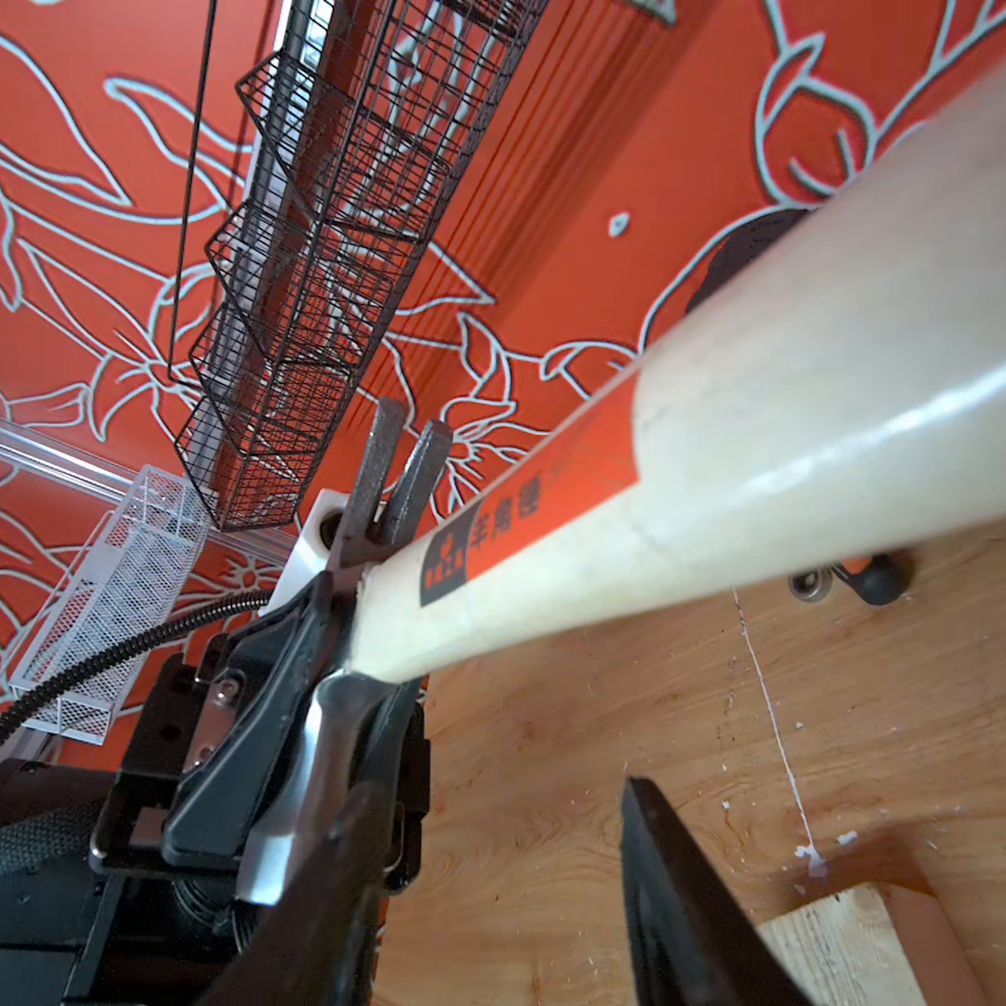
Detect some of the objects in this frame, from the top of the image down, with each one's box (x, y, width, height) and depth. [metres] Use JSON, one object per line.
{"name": "black wire basket", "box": [176, 0, 368, 530], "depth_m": 0.376}
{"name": "white wire basket", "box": [4, 466, 206, 278], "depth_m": 0.586}
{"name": "wooden block", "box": [758, 883, 228, 123], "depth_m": 0.206}

